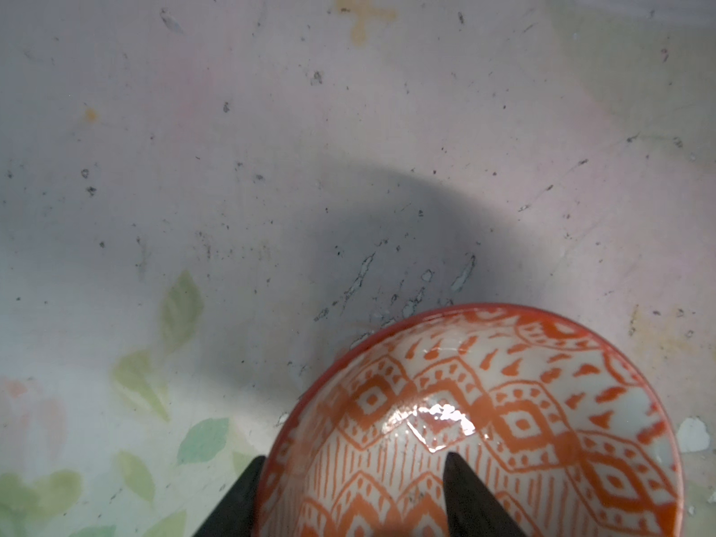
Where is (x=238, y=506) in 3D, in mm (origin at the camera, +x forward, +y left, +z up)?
(69, 29, -53)

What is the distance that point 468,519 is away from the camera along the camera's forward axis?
0.068 m

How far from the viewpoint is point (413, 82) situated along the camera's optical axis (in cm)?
12.5

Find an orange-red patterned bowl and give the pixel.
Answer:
(517, 408)

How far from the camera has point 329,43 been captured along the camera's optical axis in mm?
123

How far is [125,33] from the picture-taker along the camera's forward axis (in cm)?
11.9

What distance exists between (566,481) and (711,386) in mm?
111

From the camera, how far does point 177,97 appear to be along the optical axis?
0.396 ft

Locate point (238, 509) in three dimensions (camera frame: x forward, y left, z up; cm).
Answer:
(6.8, 2.8, -5.3)

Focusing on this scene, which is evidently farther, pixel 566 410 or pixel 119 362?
pixel 119 362

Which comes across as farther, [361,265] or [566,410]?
[361,265]

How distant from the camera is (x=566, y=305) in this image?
0.133 metres

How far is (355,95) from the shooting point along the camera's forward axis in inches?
4.90

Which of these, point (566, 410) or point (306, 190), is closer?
point (566, 410)

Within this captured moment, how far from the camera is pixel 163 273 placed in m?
0.123

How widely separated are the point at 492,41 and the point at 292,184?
0.096 metres

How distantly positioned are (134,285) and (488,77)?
16.4 cm

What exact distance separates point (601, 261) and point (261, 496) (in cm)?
15.5
